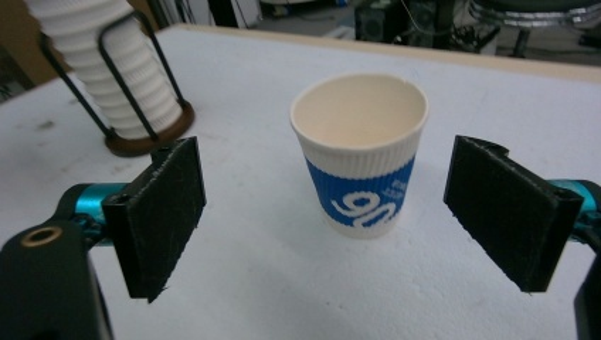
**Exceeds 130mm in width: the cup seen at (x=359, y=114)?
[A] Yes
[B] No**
[B] No

